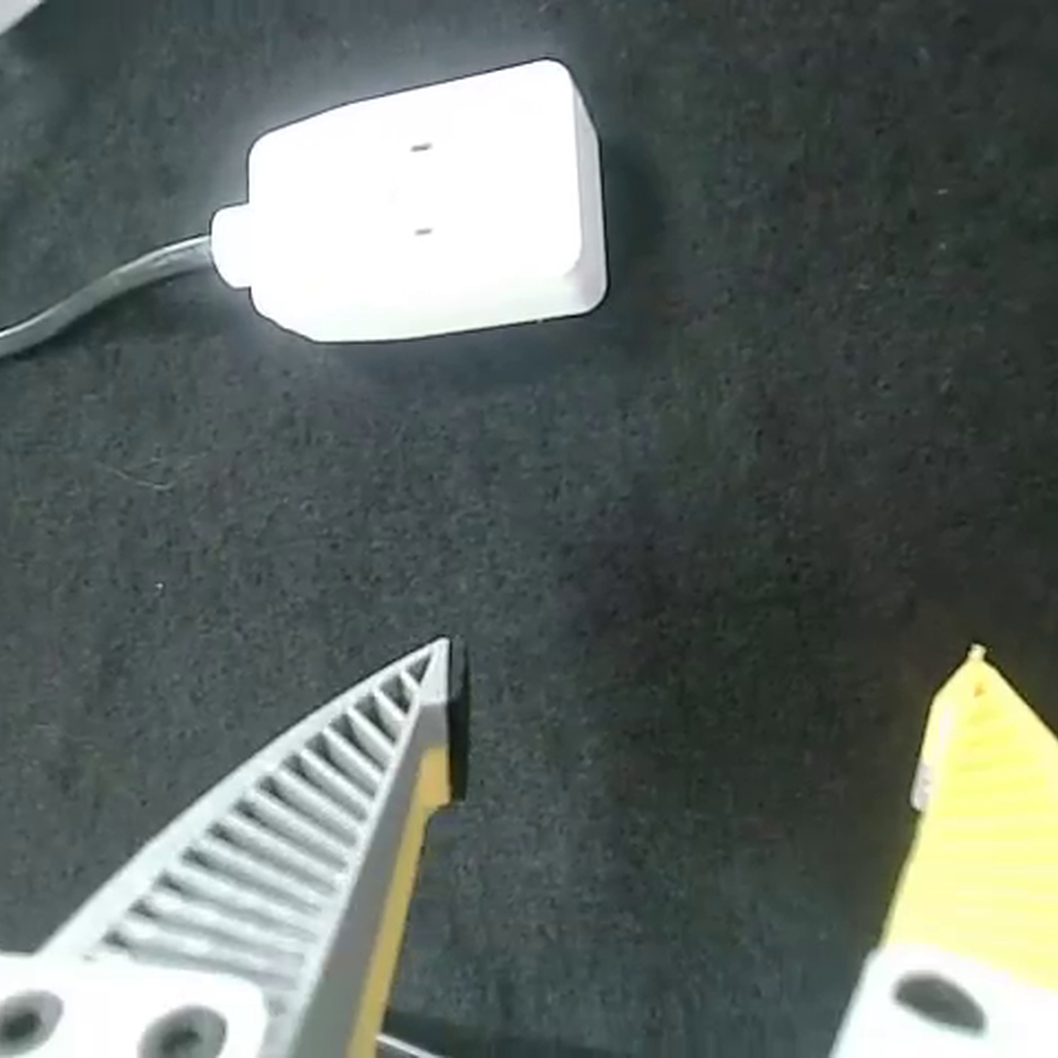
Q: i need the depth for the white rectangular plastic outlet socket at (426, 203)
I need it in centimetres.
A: ~11.7cm.
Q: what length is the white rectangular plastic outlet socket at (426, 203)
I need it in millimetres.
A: ~51mm.
